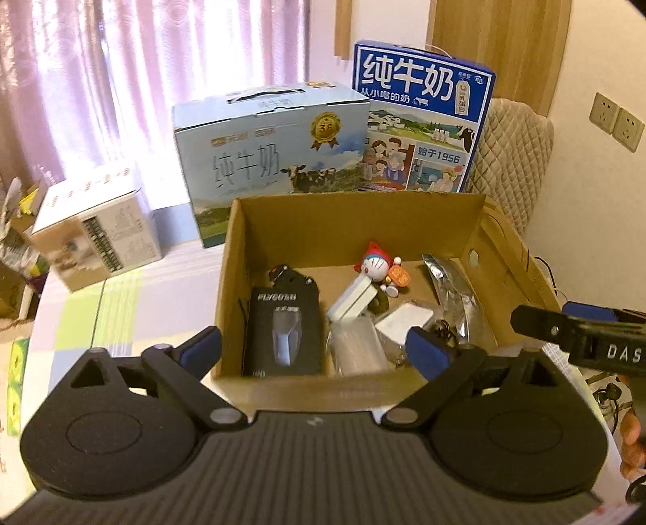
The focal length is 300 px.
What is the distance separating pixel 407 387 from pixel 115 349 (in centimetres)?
35.7

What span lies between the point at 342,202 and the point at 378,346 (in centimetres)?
17.0

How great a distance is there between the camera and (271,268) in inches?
16.69

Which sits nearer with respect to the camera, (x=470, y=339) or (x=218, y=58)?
(x=470, y=339)

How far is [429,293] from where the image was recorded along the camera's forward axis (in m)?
0.405

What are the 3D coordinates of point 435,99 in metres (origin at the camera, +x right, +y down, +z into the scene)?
(0.190, -0.249, 0.403)

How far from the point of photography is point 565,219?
667mm

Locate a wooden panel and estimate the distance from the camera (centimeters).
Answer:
[501, 49], 45.3 centimeters

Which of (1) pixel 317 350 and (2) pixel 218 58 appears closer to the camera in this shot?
(1) pixel 317 350

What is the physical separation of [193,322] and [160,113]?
44.38 inches

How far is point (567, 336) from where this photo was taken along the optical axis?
126 millimetres

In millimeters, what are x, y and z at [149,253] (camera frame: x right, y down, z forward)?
(-255, -5, 416)

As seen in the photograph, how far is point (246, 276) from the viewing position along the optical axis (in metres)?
0.353

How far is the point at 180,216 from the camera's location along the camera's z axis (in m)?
0.507

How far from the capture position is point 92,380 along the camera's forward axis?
0.223ft

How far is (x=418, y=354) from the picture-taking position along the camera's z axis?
12.1cm

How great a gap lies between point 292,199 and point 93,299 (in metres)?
0.346

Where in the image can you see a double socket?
[616, 121]

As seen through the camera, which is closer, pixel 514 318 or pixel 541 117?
pixel 514 318
